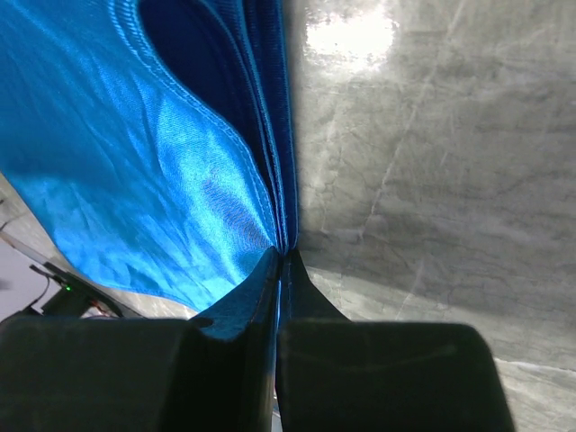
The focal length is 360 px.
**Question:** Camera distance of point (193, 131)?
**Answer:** about 11.9 centimeters

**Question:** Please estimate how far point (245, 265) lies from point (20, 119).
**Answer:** about 14.8 centimeters

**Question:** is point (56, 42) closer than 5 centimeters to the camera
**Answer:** no

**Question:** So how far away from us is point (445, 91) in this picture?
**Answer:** about 7.0 centimeters

